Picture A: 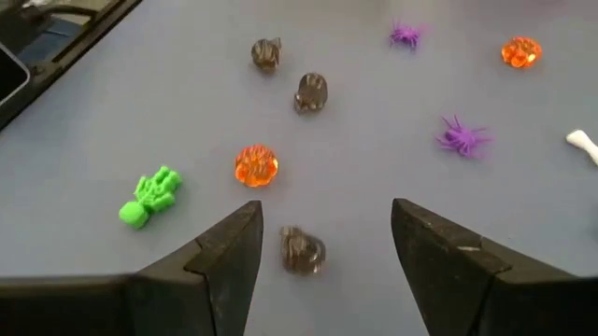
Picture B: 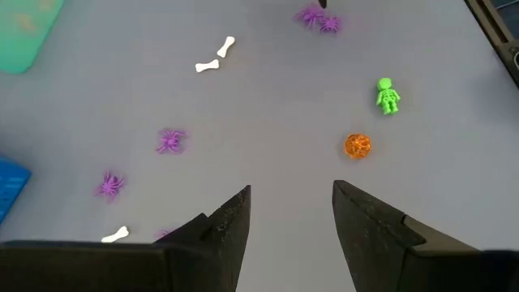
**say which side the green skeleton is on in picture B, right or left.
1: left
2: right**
2

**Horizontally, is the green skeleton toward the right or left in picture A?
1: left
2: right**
1

